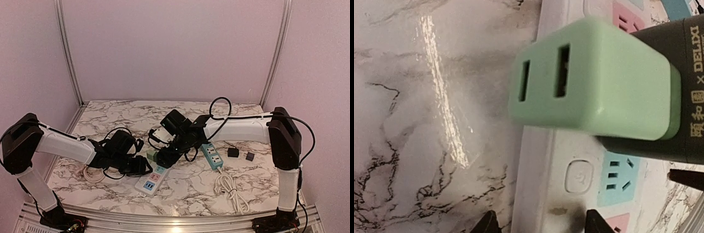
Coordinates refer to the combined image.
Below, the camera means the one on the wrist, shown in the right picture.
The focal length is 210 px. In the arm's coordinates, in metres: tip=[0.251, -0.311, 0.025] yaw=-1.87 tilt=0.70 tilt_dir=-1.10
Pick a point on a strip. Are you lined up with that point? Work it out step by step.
Strip: pixel (551, 162)
Where the gripper would land, going straight down: (542, 220)
Error right in the picture: about 0.000 m
Error up in the picture: about 0.031 m
Picture right, in the arm's axes = (cos(yaw), sin(yaw)) = (cos(-1.87), sin(-1.87)) = (-0.295, -0.956)
Picture up, in the arm's axes = (-sin(yaw), cos(yaw)) = (0.956, -0.295)
Move = error right * picture right + error up * picture up = 0.000 * (-0.295, -0.956) + 0.031 * (0.956, -0.295) = (0.030, -0.009) m
Target = tip + move = (0.251, -0.311) + (0.030, -0.009) = (0.281, -0.320) m
Length of the move = sqrt(0.030^2 + (-0.009)^2) = 0.031 m
Lined up (within 0.02 m)? 0.031 >= 0.02, so no
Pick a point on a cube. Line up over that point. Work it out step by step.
Cube: pixel (697, 99)
Where the gripper would land, going straight down: (542, 220)
Error right in the picture: about 0.025 m
Error up in the picture: about 0.054 m
Picture right, in the arm's axes = (cos(yaw), sin(yaw)) = (cos(-1.87), sin(-1.87)) = (-0.295, -0.956)
Picture up, in the arm's axes = (-sin(yaw), cos(yaw)) = (0.956, -0.295)
Move = error right * picture right + error up * picture up = 0.025 * (-0.295, -0.956) + 0.054 * (0.956, -0.295) = (0.044, -0.040) m
Target = tip + move = (0.251, -0.311) + (0.044, -0.040) = (0.295, -0.351) m
Length of the move = sqrt(0.044^2 + (-0.040)^2) = 0.059 m
Already lined up (within 0.02 m)? 0.059 >= 0.02, so no
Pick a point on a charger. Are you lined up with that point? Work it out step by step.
Charger: pixel (592, 80)
Where the gripper would land, going straight down: (542, 220)
Error right in the picture: about -0.020 m (measured in the arm's xy plane; from this camera angle, the point appears right of the landing spot)
Error up in the picture: about 0.057 m
Picture right, in the arm's axes = (cos(yaw), sin(yaw)) = (cos(-1.87), sin(-1.87)) = (-0.295, -0.956)
Picture up, in the arm's axes = (-sin(yaw), cos(yaw)) = (0.956, -0.295)
Move = error right * picture right + error up * picture up = -0.020 * (-0.295, -0.956) + 0.057 * (0.956, -0.295) = (0.060, 0.002) m
Target = tip + move = (0.251, -0.311) + (0.060, 0.002) = (0.311, -0.309) m
Length of the move = sqrt(0.060^2 + 0.002^2) = 0.060 m
Lined up (within 0.02 m)? 0.060 >= 0.02, so no
